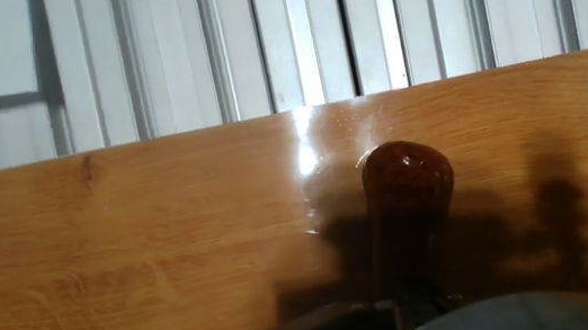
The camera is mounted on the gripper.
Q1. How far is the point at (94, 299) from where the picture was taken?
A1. Approximately 31.5 centimeters.

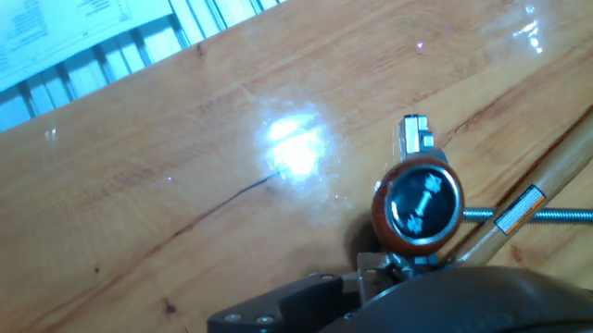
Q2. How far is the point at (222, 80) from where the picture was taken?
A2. Approximately 45.7 centimeters.

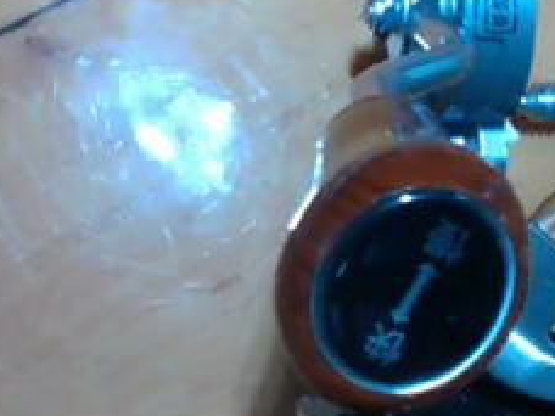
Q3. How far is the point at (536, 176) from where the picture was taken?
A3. Approximately 43.7 centimeters.

